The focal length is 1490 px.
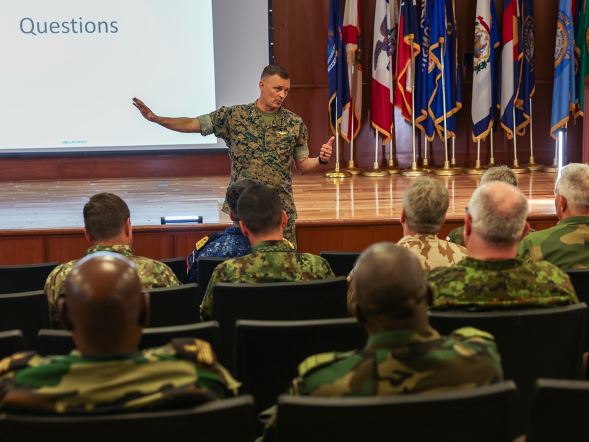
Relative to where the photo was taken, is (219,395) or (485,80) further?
(485,80)

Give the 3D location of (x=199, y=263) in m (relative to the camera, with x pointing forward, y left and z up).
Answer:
(6.51, 0.42, -0.18)

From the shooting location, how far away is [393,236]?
10.2 metres

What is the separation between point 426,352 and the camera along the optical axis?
3195 mm

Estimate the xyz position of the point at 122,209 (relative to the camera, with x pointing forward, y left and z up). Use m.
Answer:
(5.82, 0.67, 0.04)

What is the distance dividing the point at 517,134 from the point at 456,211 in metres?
5.93

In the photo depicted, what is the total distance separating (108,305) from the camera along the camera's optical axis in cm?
304

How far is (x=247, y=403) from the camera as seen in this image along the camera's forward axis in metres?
2.96

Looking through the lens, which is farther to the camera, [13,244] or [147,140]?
[147,140]

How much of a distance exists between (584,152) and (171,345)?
8792 millimetres

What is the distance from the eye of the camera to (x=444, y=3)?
51.2ft

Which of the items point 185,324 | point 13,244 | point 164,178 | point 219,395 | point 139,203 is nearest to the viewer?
point 219,395

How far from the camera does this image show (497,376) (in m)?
3.30

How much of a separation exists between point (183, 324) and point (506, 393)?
2528mm

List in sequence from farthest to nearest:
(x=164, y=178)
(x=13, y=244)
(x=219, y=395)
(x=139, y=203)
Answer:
(x=164, y=178) > (x=139, y=203) > (x=13, y=244) > (x=219, y=395)

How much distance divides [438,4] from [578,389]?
42.3 ft

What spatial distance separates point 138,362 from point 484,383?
757mm

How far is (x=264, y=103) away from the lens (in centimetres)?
936

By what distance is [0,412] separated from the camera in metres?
3.02

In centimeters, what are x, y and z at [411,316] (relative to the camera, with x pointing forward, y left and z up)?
(322, -25, -21)

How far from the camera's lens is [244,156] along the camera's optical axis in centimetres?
951

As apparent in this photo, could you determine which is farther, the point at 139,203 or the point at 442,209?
the point at 139,203

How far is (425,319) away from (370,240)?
23.2ft
